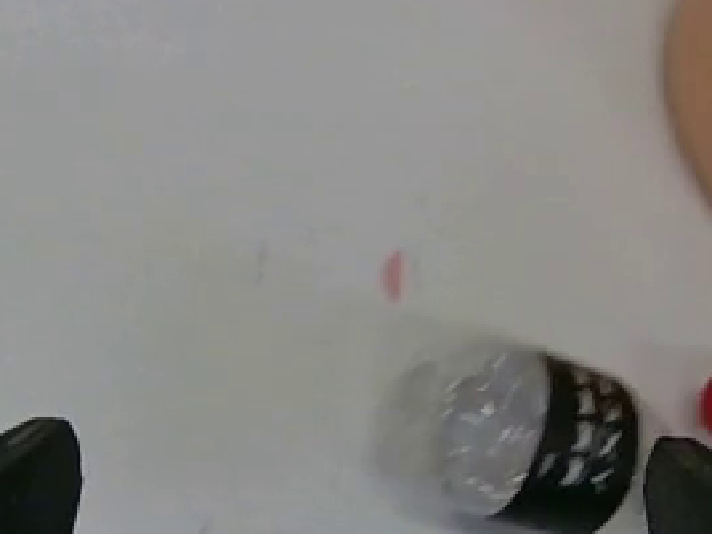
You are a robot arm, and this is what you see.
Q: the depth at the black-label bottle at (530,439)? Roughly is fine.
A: 13 in
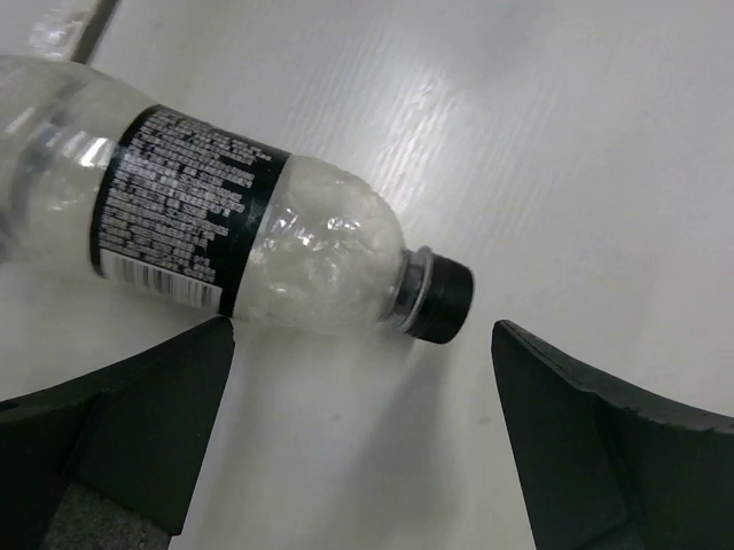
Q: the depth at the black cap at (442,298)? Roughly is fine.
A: 6 in
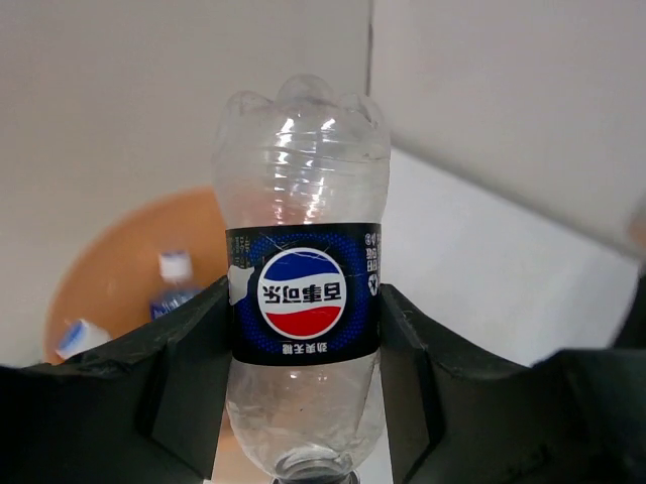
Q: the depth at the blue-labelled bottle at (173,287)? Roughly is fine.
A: 16 in
